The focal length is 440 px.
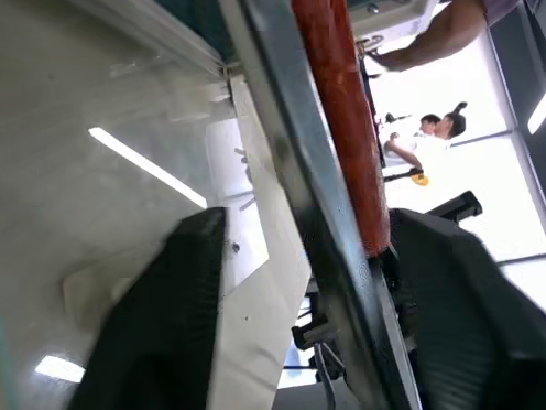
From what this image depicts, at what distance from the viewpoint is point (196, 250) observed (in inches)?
3.20

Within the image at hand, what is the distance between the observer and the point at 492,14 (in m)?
0.925

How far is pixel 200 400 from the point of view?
7.4cm

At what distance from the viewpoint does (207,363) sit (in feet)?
0.247

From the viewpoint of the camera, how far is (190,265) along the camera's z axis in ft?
0.256

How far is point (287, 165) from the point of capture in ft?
0.232

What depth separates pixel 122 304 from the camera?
0.239 ft
